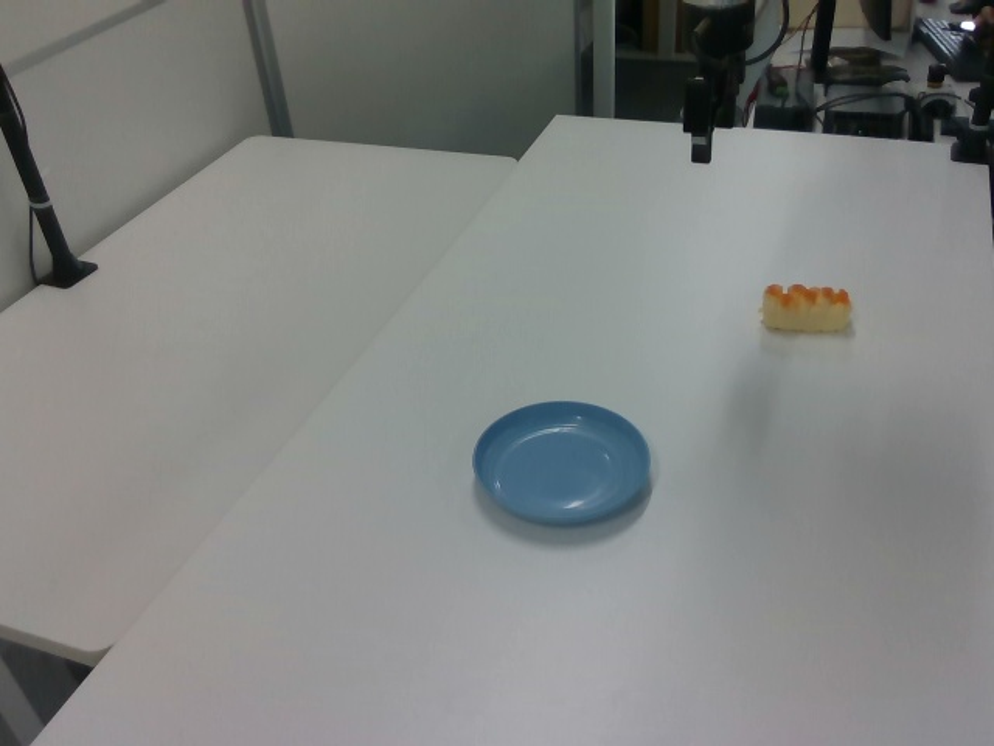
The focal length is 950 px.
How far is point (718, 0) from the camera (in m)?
0.956
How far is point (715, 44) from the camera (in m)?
0.990
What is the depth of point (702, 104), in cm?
100.0
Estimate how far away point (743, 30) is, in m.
0.985
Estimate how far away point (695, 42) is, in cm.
100.0
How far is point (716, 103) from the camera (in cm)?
102.6
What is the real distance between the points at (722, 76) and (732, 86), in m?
0.058
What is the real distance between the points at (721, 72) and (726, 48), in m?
0.035
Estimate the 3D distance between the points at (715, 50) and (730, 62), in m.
0.058
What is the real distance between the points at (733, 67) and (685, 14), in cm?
8.6
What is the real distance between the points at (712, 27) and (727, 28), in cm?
1.6
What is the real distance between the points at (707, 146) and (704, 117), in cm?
5.1
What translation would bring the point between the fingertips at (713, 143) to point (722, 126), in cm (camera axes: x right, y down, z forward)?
1.8, -2.7, 2.9
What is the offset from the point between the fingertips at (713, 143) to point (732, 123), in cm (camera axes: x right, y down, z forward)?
2.7, -2.9, 2.1
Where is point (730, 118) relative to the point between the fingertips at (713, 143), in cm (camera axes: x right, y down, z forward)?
2.4, -3.4, 1.8
